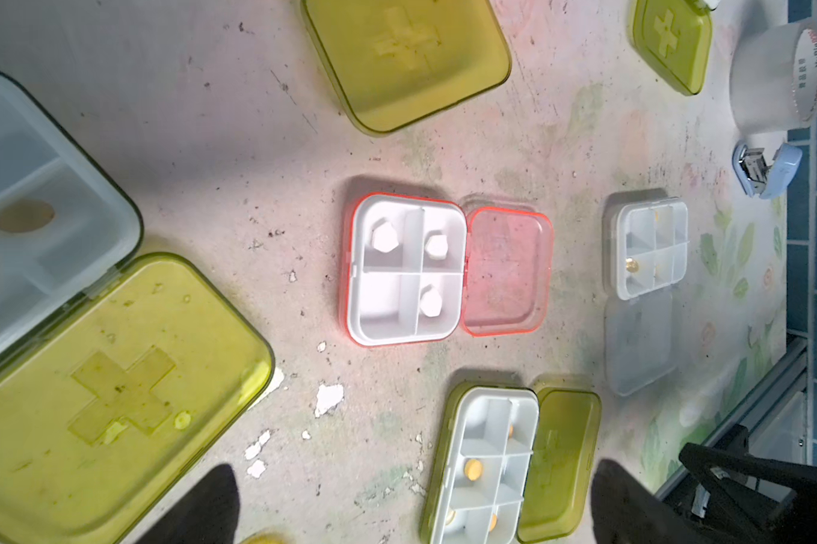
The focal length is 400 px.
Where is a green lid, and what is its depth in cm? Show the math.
Location: (561, 459)
Endpoints: (549, 538), (572, 390)
Size in the image = √((572 − 549)² + (538 − 390)²) = 150 px
Physical size ≈ 10.5 cm
Depth = focal length × physical size / size in the image = 400 × 10.5 / 150 = 28.0 cm
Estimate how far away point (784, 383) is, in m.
0.530
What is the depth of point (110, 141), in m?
0.147
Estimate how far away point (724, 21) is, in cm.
37.8
